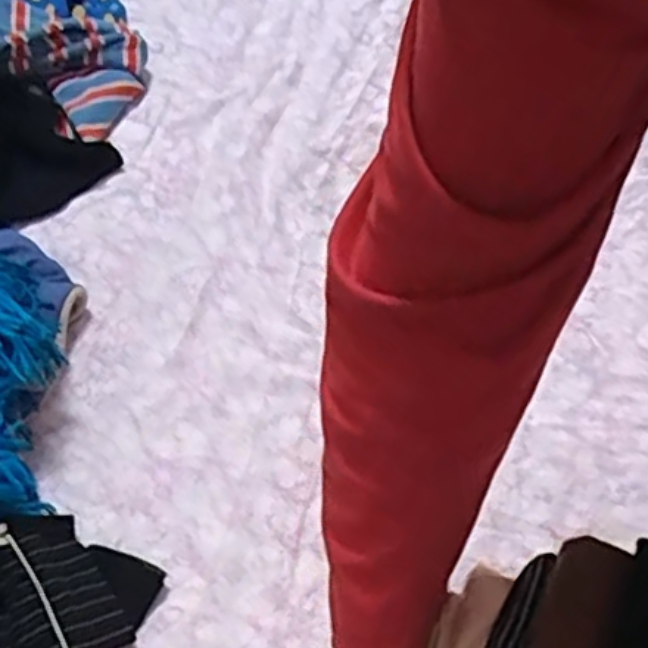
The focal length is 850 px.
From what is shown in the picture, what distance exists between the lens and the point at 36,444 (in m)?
0.623

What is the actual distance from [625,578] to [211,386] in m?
0.355

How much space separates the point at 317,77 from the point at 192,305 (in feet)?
1.127

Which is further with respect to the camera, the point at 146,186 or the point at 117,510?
the point at 146,186

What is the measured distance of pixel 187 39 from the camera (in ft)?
3.199

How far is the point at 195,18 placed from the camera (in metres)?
1.003

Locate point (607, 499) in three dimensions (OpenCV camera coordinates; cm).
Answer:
(19.8, 12.8, 64.2)

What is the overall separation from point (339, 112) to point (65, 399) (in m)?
0.432

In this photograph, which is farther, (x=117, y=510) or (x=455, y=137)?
(x=117, y=510)

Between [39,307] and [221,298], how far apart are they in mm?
160

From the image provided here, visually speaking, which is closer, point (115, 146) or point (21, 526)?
point (21, 526)

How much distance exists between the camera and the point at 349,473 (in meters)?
0.414

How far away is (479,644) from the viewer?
456mm

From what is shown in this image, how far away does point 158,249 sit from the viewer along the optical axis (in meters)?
0.759

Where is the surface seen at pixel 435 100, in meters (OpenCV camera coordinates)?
(0.035, -0.074, 0.307)

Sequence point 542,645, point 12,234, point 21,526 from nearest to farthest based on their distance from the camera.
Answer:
point 542,645, point 21,526, point 12,234

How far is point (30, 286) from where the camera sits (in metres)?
0.657

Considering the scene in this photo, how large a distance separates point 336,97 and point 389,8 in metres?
0.159

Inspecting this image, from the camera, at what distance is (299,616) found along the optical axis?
1.858 feet

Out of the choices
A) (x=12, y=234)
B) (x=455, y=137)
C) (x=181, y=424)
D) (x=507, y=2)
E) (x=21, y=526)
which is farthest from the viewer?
(x=12, y=234)

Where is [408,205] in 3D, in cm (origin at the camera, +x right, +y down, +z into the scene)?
(3.0, -4.4, 34.0)

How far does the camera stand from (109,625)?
20.45 inches

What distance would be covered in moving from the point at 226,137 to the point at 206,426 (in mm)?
334
